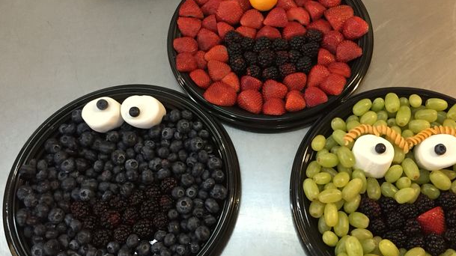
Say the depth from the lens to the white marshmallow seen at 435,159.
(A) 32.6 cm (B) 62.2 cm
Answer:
(B)
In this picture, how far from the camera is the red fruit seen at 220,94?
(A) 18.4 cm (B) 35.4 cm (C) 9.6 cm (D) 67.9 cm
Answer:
(D)
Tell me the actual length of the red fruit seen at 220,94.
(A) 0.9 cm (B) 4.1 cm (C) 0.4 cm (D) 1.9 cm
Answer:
(B)
